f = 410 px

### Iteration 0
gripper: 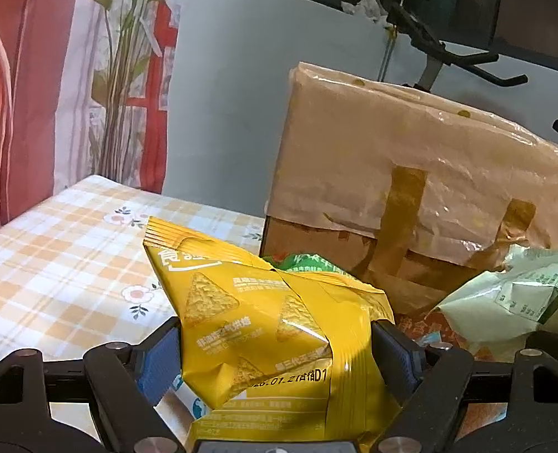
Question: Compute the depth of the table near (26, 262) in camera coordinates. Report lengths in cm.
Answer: 36.8 cm

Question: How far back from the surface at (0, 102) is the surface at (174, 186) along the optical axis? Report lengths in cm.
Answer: 91.5 cm

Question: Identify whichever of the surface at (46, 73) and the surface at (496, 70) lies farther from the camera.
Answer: The surface at (496, 70)

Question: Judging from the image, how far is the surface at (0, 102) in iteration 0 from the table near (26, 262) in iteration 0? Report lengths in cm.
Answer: 20.8 cm

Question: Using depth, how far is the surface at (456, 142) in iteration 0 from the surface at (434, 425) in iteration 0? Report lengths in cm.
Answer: 28.9 cm


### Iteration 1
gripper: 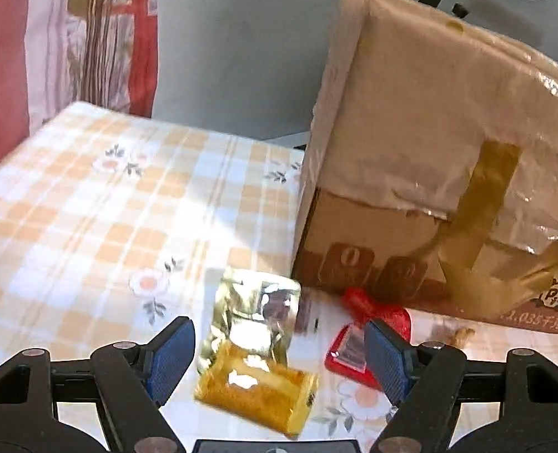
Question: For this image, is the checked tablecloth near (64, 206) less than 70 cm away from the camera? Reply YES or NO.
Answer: YES

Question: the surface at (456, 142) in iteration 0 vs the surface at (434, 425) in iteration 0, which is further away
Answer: The surface at (456, 142) in iteration 0


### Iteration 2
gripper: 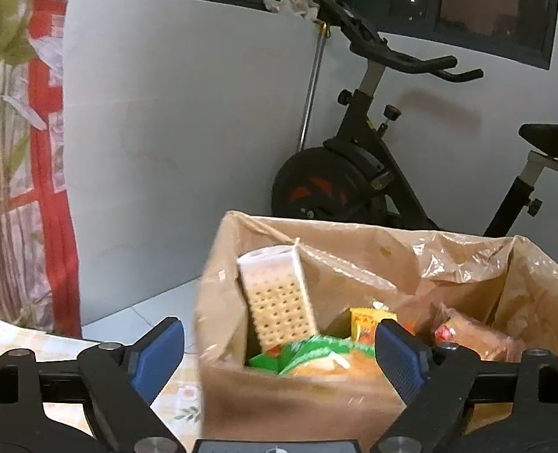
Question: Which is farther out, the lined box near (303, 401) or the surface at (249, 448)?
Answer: The lined box near (303, 401)


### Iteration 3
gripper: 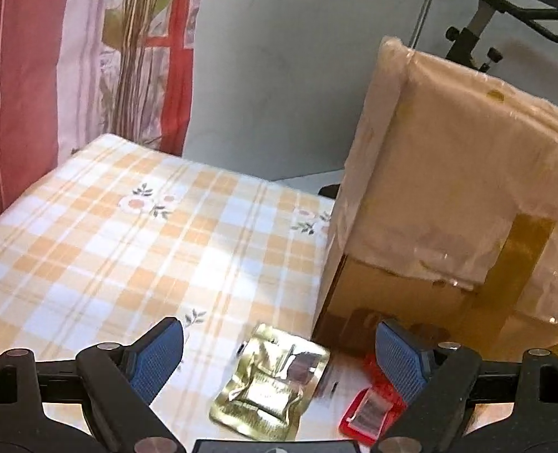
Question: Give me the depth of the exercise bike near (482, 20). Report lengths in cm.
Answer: 109.5 cm

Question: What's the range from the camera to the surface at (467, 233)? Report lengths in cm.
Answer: 23.7 cm

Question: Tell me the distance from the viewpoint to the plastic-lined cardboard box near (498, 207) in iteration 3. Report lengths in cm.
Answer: 22.4 cm

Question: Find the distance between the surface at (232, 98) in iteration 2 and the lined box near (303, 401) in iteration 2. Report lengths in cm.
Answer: 128.0 cm

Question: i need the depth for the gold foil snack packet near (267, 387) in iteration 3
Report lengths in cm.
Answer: 26.6 cm

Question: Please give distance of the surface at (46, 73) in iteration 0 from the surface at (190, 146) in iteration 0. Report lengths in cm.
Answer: 81.7 cm

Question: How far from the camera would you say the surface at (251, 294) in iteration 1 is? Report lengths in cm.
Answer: 29.2 cm

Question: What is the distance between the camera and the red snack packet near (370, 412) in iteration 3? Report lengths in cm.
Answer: 26.7 cm

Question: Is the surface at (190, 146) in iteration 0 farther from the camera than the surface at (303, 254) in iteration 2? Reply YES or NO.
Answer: YES

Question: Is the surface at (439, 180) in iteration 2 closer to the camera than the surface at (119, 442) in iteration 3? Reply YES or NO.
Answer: NO

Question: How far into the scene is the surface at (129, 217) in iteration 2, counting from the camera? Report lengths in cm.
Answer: 117.4 cm

